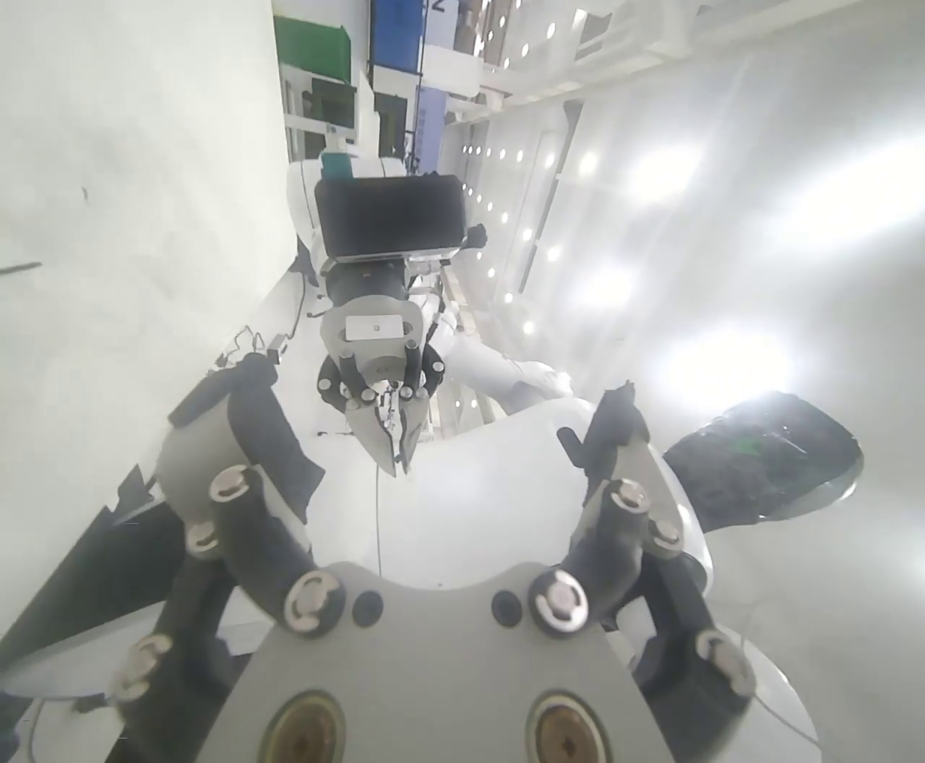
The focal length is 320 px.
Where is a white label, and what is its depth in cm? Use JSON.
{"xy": [358, 326], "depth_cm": 22.1}
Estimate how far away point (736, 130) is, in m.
3.64
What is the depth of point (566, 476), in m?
0.40
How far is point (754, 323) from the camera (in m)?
3.58
